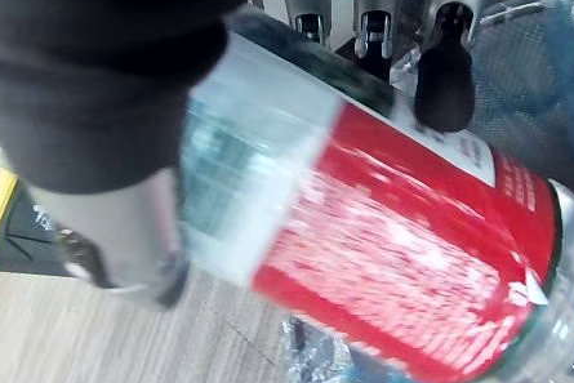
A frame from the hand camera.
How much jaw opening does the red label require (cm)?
5.6 centimetres.
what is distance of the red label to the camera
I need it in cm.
8.5 centimetres.
